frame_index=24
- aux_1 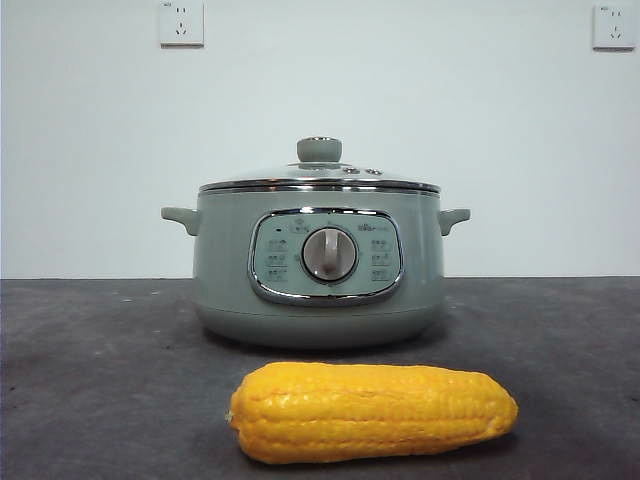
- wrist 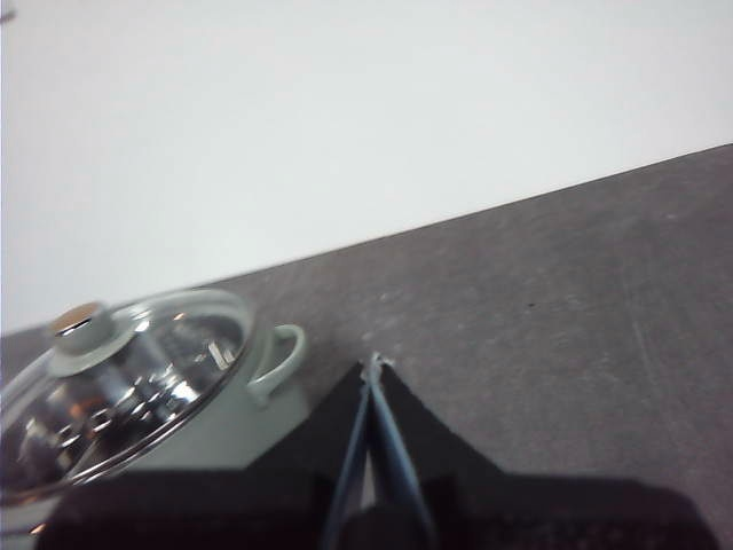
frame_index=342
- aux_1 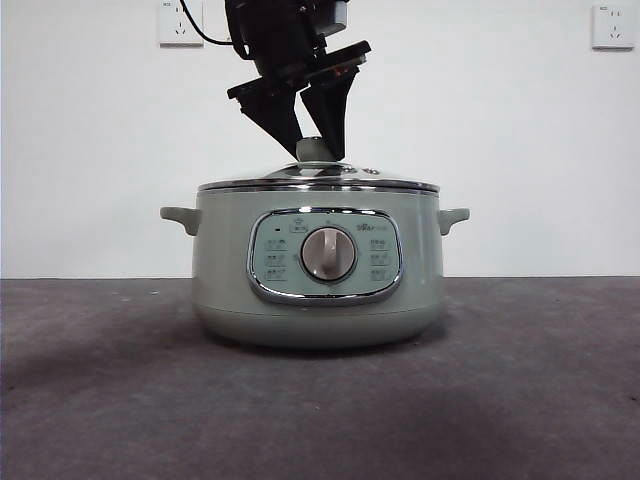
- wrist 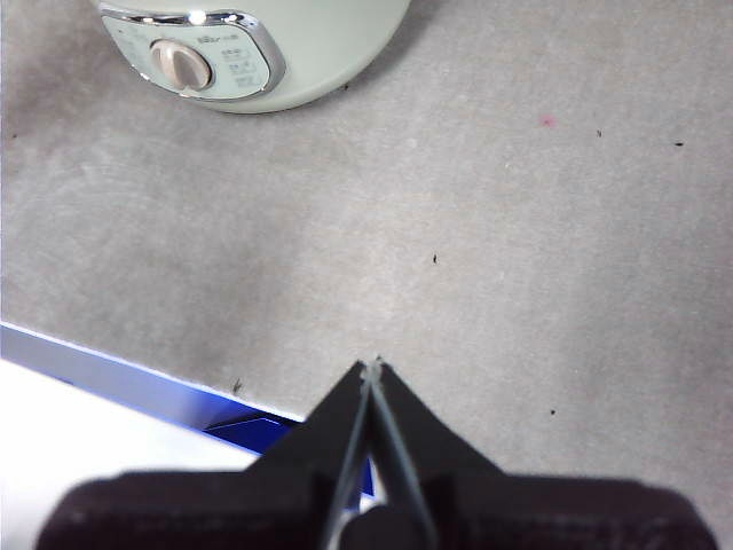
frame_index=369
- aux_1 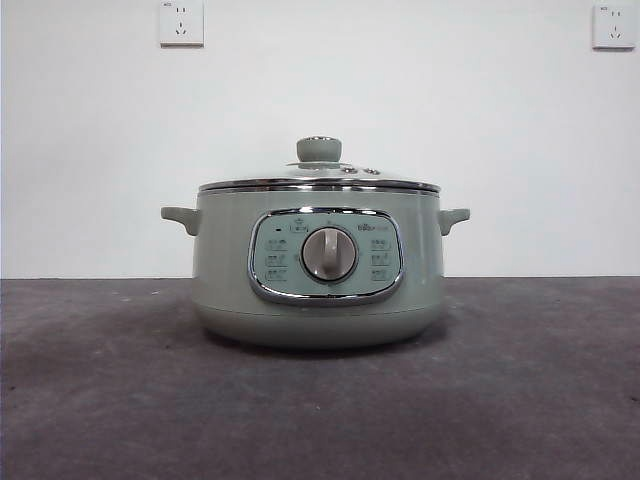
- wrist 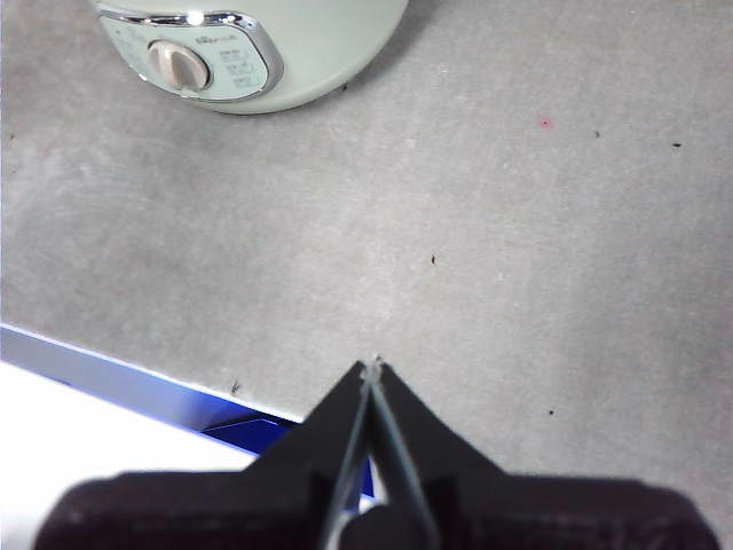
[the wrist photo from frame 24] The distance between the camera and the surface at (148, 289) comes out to 899 millimetres.
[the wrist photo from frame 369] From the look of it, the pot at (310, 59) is 356 millimetres from the camera.
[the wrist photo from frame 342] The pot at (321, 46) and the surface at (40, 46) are 316 millimetres apart.
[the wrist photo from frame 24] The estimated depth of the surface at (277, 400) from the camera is 393 millimetres.
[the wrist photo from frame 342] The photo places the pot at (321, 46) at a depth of 353 millimetres.
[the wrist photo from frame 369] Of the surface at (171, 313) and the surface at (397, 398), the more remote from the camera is the surface at (171, 313).
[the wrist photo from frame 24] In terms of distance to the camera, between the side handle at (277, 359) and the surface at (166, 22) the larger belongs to the surface at (166, 22).
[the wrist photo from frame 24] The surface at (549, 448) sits 385 millimetres from the camera.
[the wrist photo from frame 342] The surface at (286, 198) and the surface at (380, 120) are 95 millimetres apart.
